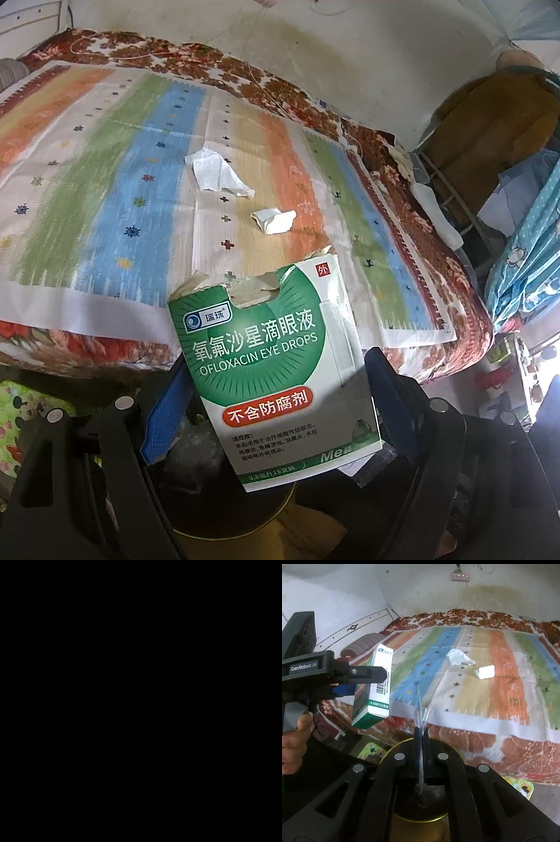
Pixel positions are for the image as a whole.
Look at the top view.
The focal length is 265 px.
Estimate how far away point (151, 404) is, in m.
0.072
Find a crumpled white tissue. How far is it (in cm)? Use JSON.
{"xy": [215, 173], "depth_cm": 45.1}
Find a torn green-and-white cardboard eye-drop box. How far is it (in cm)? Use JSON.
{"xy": [274, 371], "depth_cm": 9.7}
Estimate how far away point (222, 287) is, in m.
0.098
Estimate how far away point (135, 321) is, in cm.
26.1
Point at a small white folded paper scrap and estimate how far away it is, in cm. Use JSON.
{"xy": [274, 220], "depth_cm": 43.2}
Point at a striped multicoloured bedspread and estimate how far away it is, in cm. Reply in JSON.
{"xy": [105, 194], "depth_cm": 31.4}
